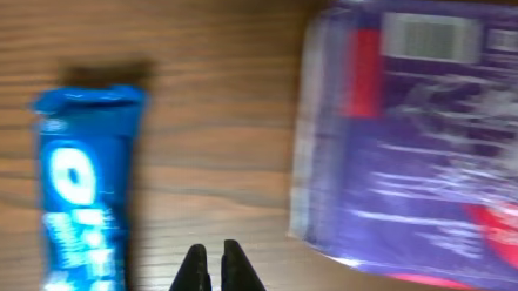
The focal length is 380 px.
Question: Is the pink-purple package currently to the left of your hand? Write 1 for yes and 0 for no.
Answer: 0

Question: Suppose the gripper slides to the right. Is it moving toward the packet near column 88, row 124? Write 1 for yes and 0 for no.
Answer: 0

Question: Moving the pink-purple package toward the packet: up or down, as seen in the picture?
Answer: Up

